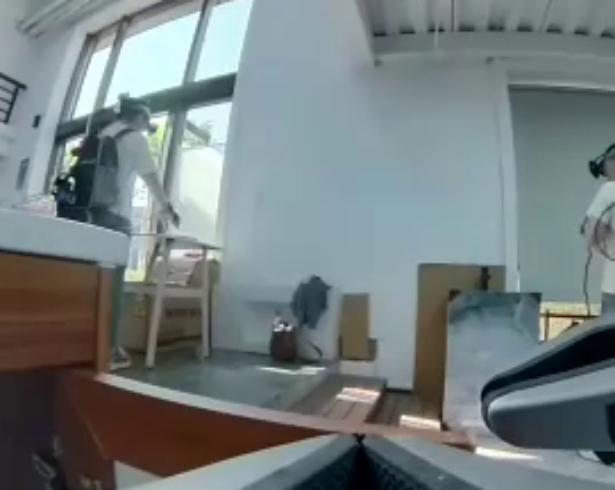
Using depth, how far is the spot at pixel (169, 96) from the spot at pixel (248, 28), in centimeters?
135.0cm

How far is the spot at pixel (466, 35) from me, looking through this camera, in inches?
99.9in

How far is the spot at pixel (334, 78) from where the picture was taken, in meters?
3.031m

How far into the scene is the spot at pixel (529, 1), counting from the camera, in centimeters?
203.6cm

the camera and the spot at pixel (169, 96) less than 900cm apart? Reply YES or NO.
YES

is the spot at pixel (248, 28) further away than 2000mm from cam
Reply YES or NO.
YES

